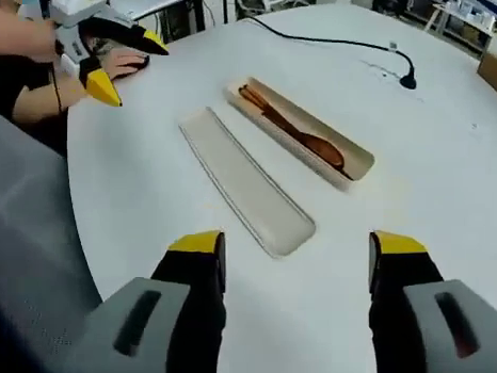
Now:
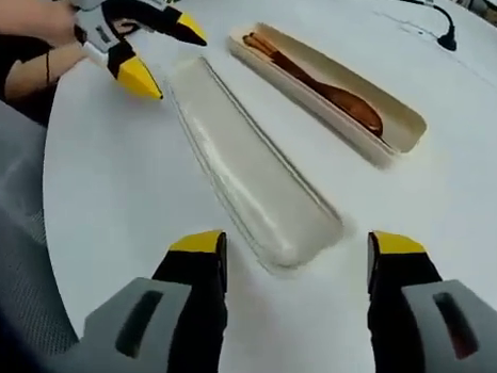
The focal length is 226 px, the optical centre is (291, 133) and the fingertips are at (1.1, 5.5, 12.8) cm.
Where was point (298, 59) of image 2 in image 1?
[284, 111]
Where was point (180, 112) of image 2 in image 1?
[195, 149]
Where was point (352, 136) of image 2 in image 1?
[322, 170]
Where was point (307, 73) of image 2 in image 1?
[292, 123]
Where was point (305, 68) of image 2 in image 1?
[290, 120]
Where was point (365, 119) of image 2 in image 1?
[331, 158]
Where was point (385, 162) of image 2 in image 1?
[345, 187]
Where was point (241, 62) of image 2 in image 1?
[240, 112]
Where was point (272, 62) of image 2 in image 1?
[263, 114]
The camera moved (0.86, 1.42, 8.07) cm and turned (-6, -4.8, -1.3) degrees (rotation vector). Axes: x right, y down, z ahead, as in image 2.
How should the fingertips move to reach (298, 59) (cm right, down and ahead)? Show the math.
In image 1: (284, 111)
Lens distortion: too large to triangulate
Depth by eye ≈ 23.2 cm
Right of the camera ≈ 0.7 cm
Down from the camera ≈ -8.0 cm
From the fingertips = (right, down, depth) − fingertips = (0.7, -8.0, 23.2) − (1.1, 5.5, 12.8) = (-0.4, -13.5, 10.4) cm
Would closing now pinch that exact spot? no
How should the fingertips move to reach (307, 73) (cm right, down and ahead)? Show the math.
In image 1: (292, 123)
Lens distortion: too large to triangulate
Depth by eye ≈ 21.9 cm
Right of the camera ≈ 1.6 cm
Down from the camera ≈ -6.1 cm
From the fingertips = (right, down, depth) − fingertips = (1.6, -6.1, 21.9) − (1.1, 5.5, 12.8) = (0.5, -11.6, 9.1) cm
Would closing now pinch that exact spot? no
